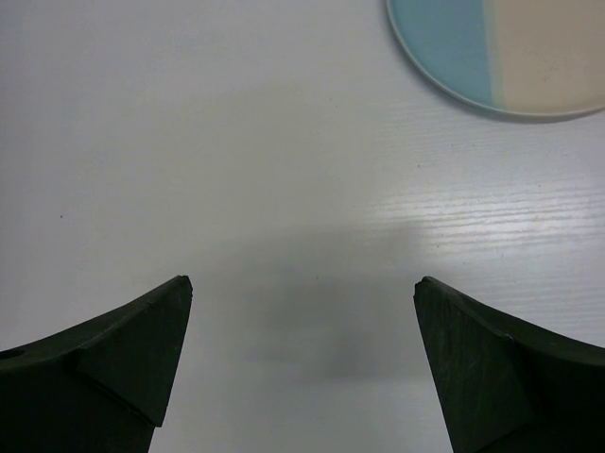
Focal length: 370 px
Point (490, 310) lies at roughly 10.5 cm from the camera.
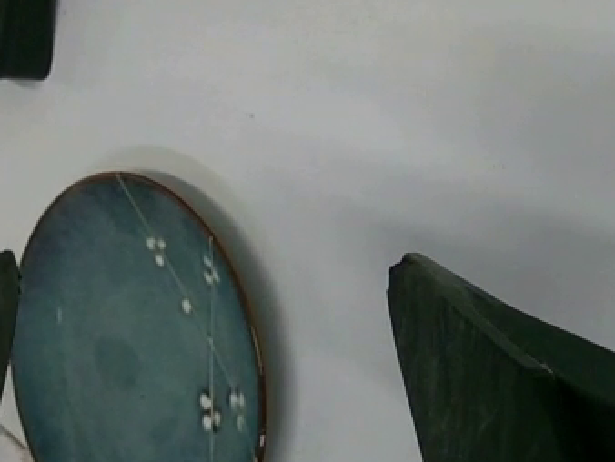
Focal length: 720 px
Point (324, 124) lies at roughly 32.5 cm from the camera.
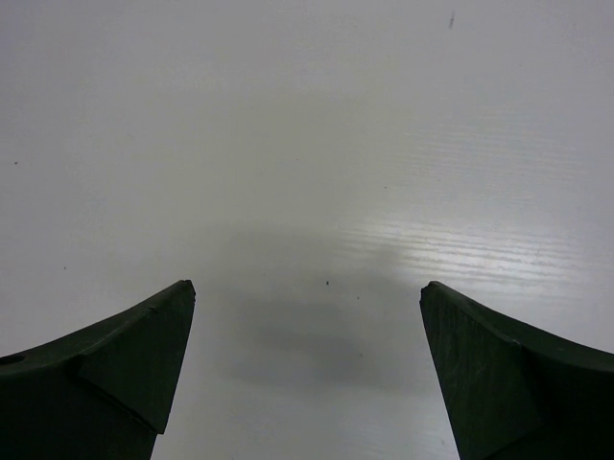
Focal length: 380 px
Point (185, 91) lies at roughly 30.3 cm from the camera.
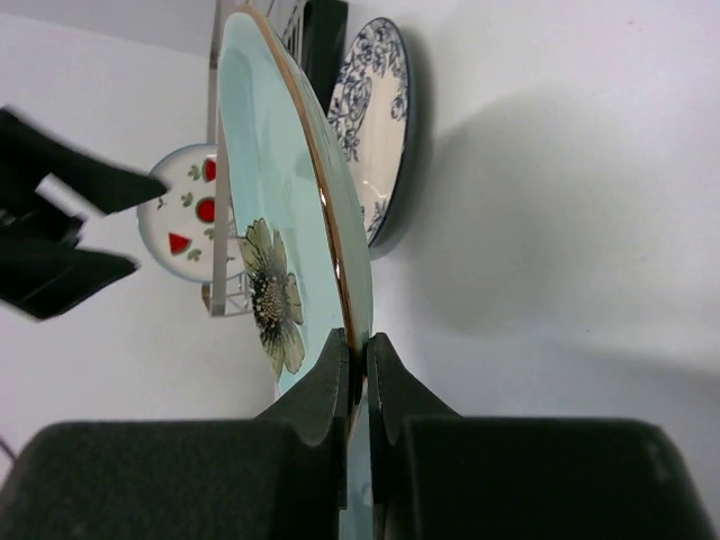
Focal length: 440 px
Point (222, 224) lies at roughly 46.3 cm from the camera.
